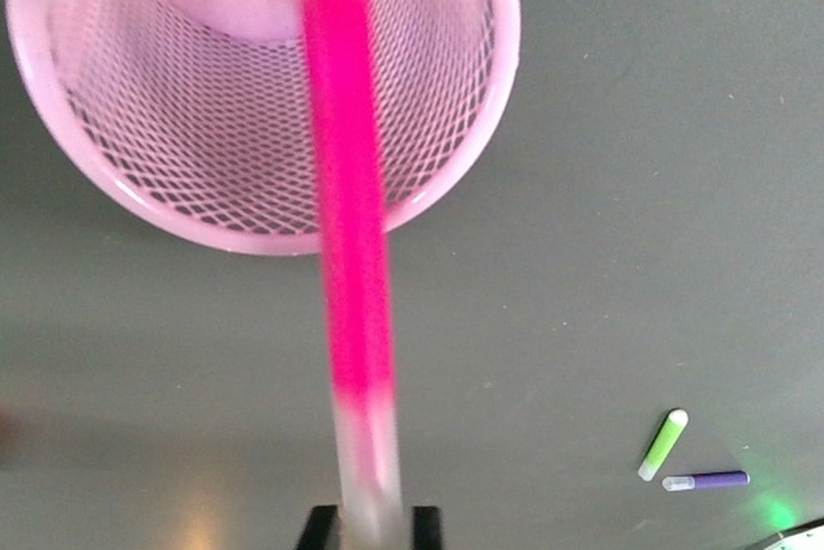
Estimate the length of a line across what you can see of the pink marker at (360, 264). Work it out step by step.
Actual span ≈ 1.3 cm
Endpoints: (322, 267), (388, 262)
Span in the image = √((388 - 322)² + (267 - 262)²) = 66 px
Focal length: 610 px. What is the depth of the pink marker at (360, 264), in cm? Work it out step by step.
Depth = focal length × actual span / span in the image = 610 × 1.3 / 66 = 12.0 cm
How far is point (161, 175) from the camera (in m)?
0.132
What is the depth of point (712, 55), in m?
0.244
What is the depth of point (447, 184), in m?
0.141
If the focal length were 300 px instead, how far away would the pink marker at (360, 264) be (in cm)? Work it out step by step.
Depth = focal length × actual span / span in the image = 300 × 1.3 / 66 = 5.9 cm
